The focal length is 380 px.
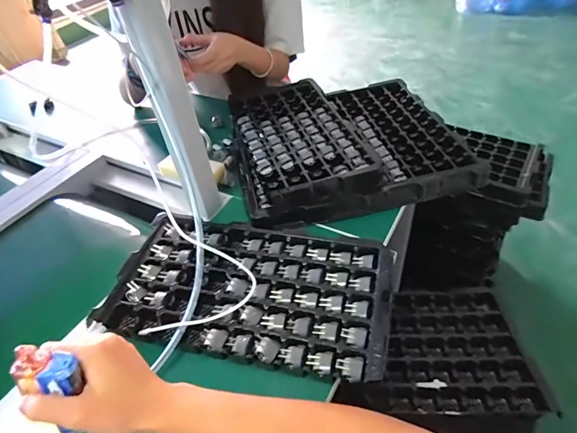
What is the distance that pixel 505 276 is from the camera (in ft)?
4.438

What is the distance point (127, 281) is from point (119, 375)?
7.60 inches

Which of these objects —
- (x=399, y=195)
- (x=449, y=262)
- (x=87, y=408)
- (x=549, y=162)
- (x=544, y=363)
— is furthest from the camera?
(x=544, y=363)

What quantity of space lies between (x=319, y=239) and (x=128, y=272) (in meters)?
0.273

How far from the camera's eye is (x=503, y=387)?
0.501 meters

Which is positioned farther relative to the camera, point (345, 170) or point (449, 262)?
point (449, 262)

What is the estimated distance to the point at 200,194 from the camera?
58.8 centimetres

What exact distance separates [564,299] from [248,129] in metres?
1.231

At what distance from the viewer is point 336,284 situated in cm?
49.1

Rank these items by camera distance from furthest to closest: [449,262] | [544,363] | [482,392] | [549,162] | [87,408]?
[544,363], [449,262], [549,162], [482,392], [87,408]

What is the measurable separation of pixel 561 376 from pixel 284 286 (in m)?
1.156

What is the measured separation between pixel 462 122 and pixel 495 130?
18.3cm

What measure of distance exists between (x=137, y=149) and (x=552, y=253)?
1.414 m

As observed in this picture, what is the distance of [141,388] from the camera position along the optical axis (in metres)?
0.351

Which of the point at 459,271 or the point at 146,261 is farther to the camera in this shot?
the point at 459,271

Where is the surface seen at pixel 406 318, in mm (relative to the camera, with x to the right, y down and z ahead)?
(192, 166, 611)

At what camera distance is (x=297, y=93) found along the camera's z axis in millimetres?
806

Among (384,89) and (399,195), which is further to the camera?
(384,89)

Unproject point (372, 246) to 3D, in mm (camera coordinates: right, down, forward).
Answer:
(116, 42, 519)

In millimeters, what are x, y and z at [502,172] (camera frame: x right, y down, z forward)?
(438, -90, 770)

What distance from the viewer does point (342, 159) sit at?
24.97 inches

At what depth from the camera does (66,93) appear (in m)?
1.028

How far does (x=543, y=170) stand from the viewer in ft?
2.606
